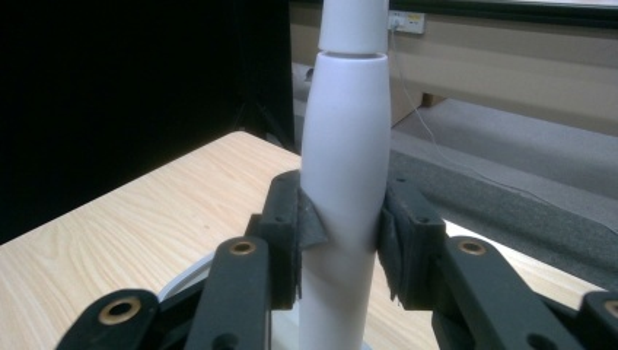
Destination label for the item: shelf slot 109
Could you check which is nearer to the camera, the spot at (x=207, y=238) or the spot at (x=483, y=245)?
spot at (x=483, y=245)
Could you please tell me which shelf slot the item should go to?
Shelf slot 109
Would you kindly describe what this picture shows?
A dark gripper closes around a smooth, white, upright object above a light wood-grain table, with a grey floor and a wall socket in the background.
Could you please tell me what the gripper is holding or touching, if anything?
A smooth white upright cylindrical object
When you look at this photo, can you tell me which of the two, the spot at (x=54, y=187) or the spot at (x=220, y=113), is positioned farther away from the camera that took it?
spot at (x=220, y=113)
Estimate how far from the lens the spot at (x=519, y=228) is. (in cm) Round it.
118
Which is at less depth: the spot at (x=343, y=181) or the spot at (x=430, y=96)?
spot at (x=343, y=181)
